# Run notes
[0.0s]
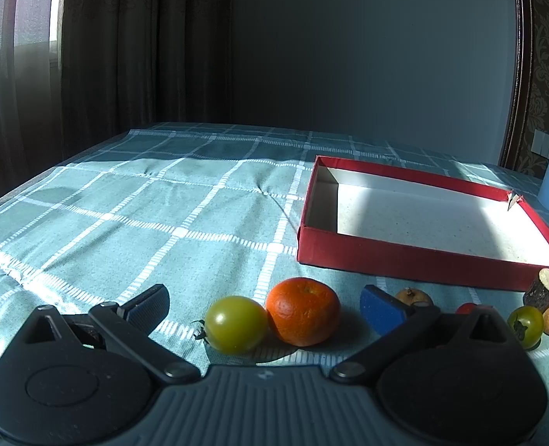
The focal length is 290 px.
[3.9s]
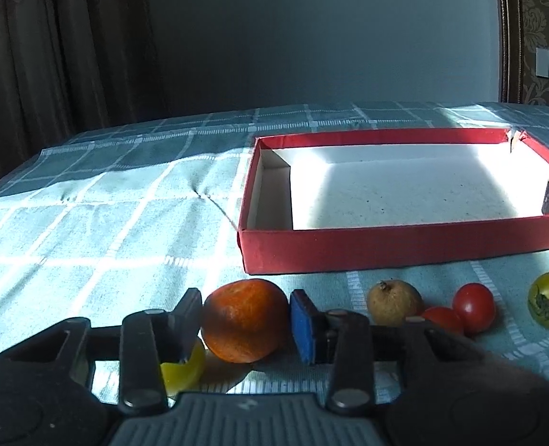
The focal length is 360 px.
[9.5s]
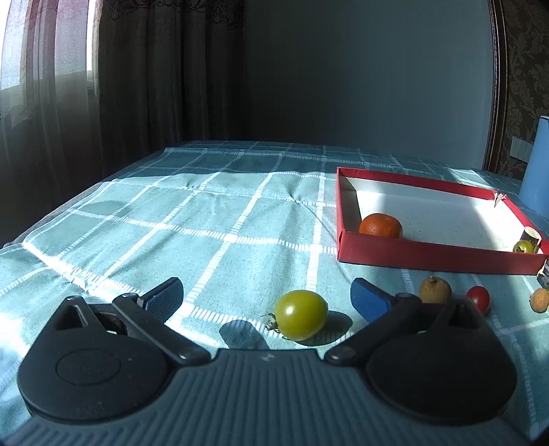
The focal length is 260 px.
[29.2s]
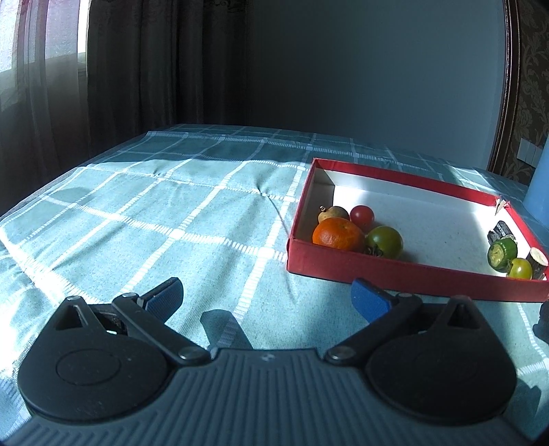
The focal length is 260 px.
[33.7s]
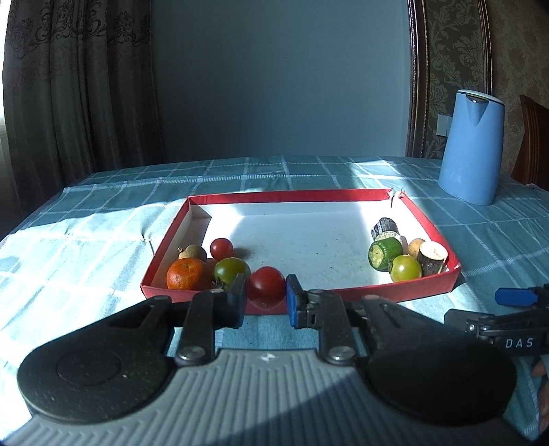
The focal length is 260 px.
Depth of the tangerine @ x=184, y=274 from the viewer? approx. 21.6 centimeters
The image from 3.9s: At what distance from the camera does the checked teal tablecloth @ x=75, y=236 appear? approx. 28.4 centimeters
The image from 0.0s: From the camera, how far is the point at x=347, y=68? approx. 104.2 centimeters
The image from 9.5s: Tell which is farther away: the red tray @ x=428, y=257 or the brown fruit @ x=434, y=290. the red tray
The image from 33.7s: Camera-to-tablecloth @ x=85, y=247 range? approx. 30.3 centimeters
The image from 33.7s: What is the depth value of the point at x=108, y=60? approx. 83.0 centimeters
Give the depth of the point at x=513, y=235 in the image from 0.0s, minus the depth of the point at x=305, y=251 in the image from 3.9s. 6.8 centimeters
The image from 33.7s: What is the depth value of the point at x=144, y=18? approx. 91.1 centimeters
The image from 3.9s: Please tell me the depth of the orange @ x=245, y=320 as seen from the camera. approx. 13.6 centimeters
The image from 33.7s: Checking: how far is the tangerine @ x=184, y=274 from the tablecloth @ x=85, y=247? approx. 21.1 centimeters
